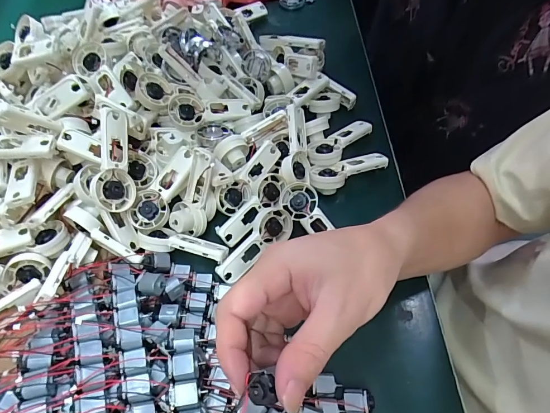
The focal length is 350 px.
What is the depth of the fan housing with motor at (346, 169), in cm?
38.5
